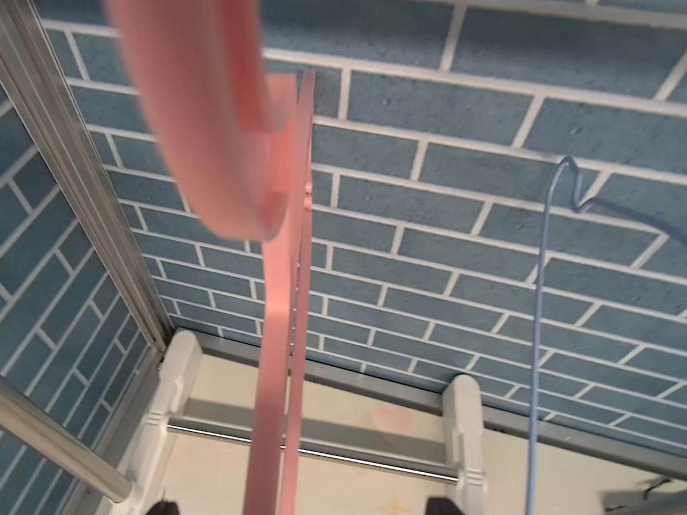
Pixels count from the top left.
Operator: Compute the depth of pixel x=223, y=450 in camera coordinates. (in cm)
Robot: 45.3
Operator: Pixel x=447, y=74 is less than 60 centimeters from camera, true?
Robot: yes
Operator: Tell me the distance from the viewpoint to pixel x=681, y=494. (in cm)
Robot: 19.4
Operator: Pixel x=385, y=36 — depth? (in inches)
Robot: 10.3
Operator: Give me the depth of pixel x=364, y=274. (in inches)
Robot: 16.7
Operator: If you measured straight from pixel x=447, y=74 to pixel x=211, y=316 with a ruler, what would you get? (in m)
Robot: 0.424
